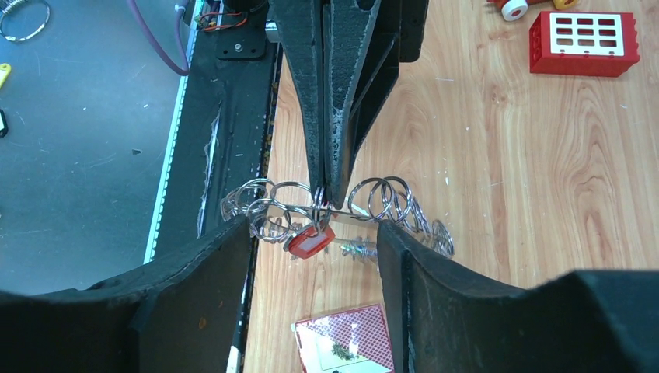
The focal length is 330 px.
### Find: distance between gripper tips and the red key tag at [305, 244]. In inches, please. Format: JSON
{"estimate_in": 0.4}

